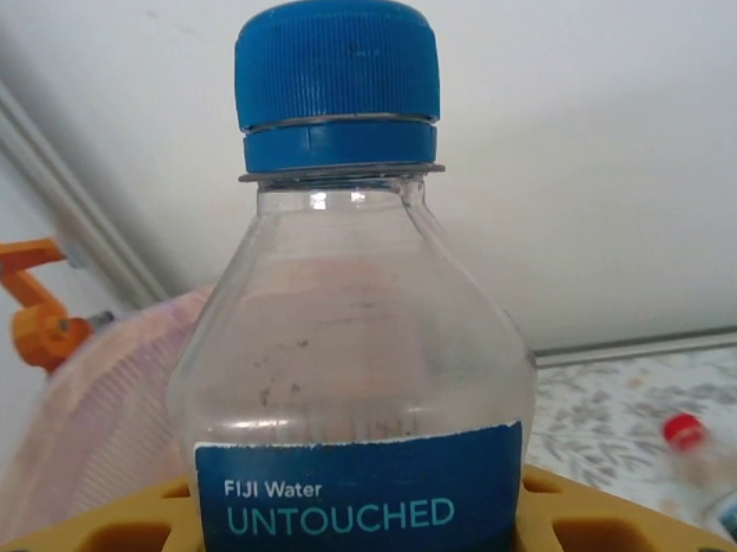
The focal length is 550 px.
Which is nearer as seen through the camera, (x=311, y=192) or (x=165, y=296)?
(x=311, y=192)

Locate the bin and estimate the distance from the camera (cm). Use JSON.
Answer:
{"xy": [106, 398], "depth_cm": 37.8}

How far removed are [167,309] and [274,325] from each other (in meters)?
0.38

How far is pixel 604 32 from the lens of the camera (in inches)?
16.34

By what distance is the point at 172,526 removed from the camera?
69 mm

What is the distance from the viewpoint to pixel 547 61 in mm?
433

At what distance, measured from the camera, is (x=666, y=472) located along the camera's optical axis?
0.47m

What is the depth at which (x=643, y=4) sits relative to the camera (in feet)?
1.31

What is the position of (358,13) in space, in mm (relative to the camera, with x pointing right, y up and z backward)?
(-1, 32, -67)

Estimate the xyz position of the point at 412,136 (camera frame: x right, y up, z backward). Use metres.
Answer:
(0.006, 0.018, -0.072)

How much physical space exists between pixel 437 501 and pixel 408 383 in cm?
1.3

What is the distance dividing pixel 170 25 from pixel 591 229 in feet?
1.38

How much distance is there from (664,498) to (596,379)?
133 mm

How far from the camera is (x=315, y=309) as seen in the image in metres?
0.07

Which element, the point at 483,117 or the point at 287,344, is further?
the point at 483,117

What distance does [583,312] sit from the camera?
601 mm

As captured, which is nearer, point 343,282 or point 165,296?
point 343,282

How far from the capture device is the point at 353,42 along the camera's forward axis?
66 millimetres
